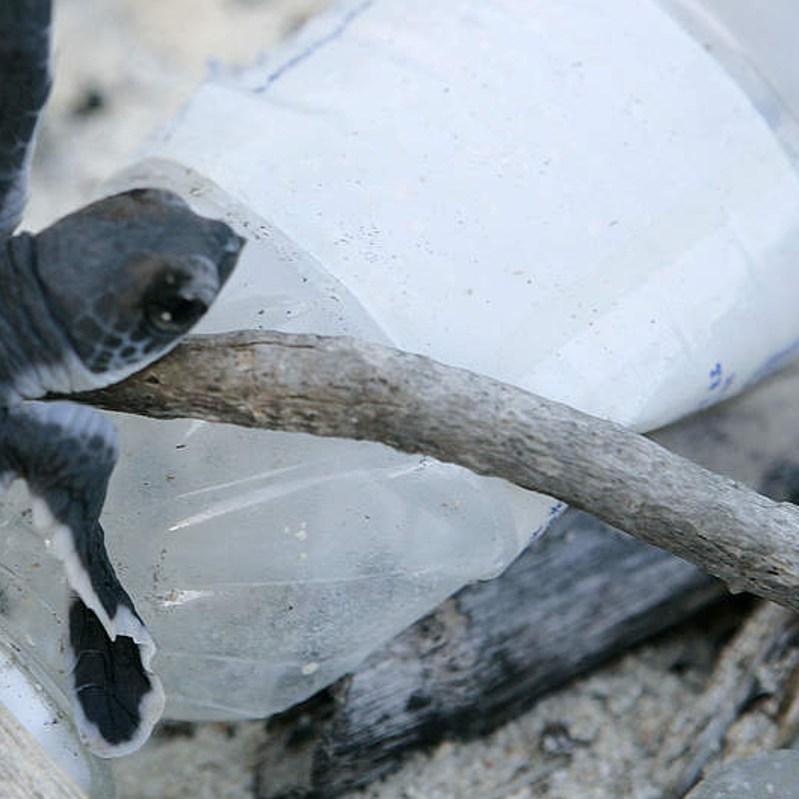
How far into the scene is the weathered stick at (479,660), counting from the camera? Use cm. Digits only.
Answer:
20
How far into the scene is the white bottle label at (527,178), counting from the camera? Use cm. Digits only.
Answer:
20
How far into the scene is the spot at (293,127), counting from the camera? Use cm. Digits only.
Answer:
20
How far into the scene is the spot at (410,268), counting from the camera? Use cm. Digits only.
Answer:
19
